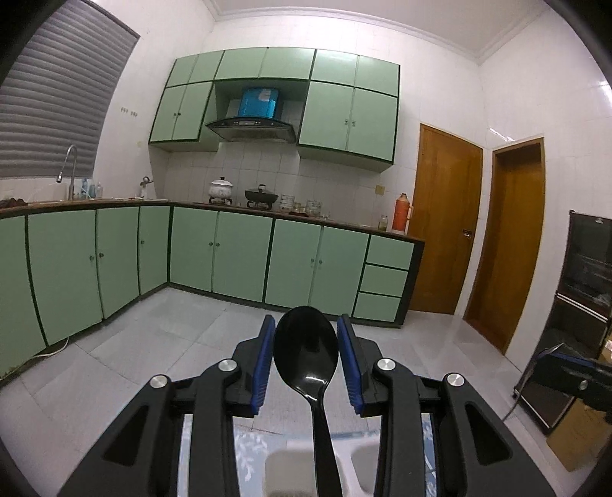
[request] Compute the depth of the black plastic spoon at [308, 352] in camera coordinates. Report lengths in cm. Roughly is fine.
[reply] 11
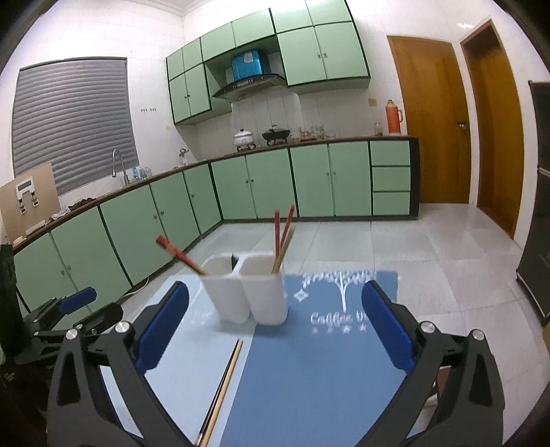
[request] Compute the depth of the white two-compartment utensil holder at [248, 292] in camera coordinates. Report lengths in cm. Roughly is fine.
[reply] 34
